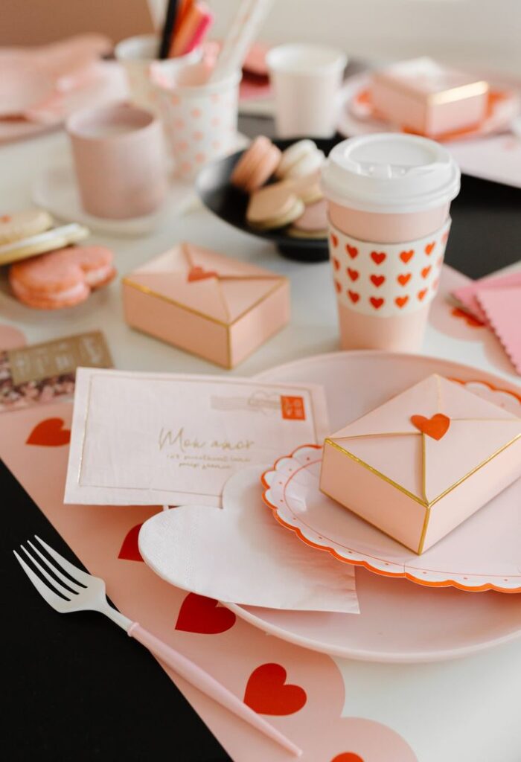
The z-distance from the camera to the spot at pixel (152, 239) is 34 in.
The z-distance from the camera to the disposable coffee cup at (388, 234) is 26 in.
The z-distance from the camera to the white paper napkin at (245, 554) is 22 in.
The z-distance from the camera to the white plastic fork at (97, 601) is 23 in.
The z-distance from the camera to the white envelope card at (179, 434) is 25 in.
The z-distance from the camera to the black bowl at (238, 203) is 33 in.
